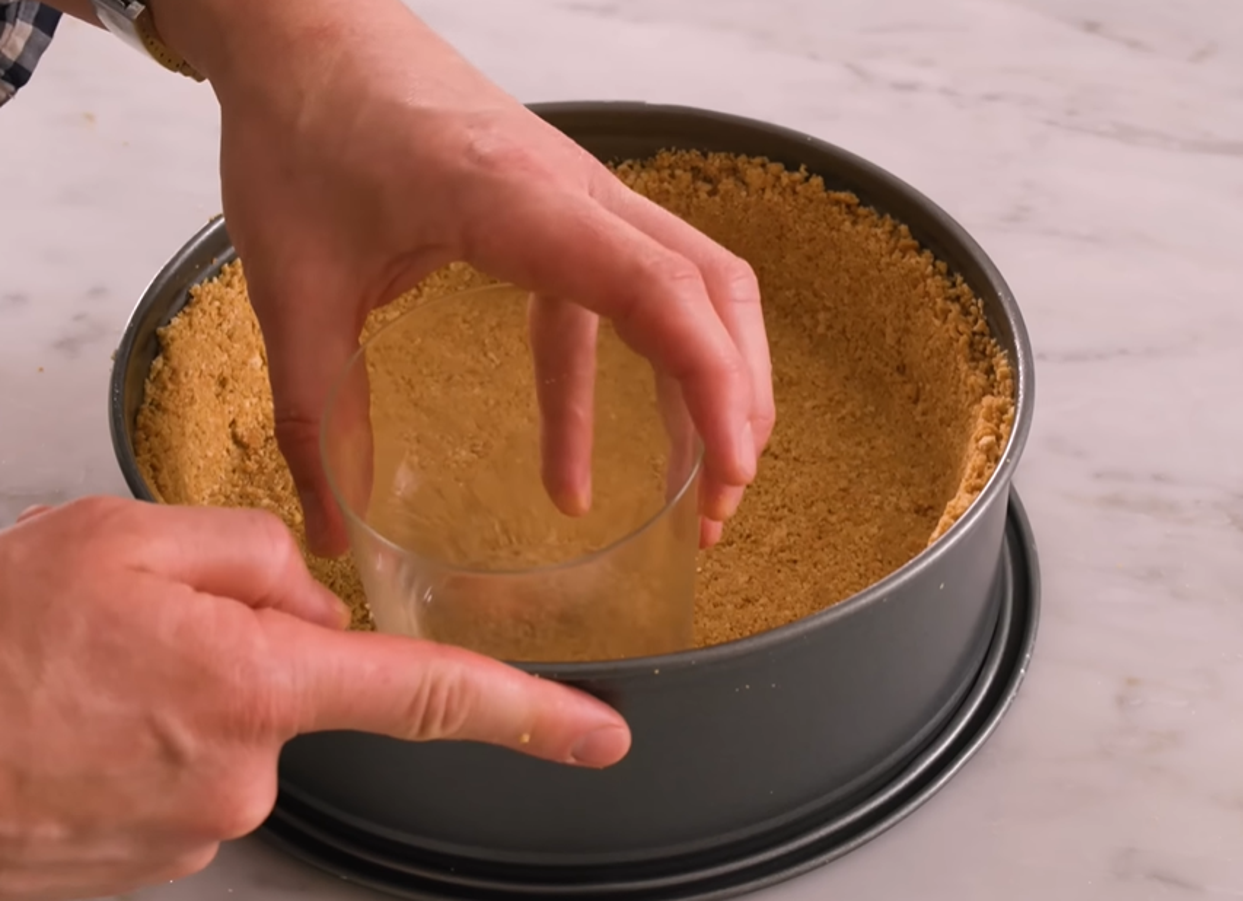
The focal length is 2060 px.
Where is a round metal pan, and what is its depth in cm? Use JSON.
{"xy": [701, 701], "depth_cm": 45.6}
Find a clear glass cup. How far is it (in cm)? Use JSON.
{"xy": [502, 483], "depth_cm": 53.3}
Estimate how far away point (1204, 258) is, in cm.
64.0
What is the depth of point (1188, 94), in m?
0.707
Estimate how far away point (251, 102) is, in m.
0.494
